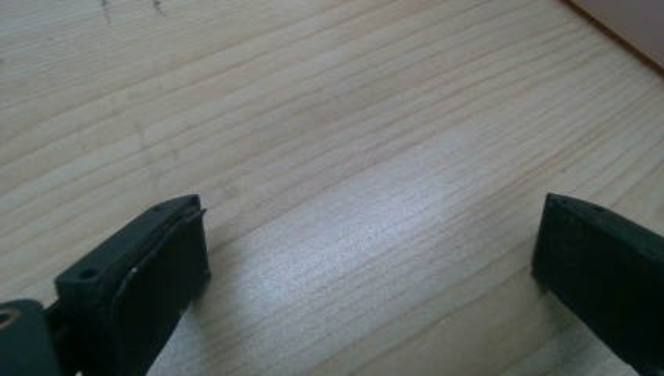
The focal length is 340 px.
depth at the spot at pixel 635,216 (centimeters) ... 10.9
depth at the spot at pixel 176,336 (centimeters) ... 9.7
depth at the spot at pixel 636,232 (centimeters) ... 6.5
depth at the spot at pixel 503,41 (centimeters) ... 14.0
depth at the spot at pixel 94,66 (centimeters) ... 13.6
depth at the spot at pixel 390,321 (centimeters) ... 9.8
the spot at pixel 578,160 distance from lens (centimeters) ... 11.8
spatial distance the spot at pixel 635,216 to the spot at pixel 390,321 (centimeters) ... 8.7
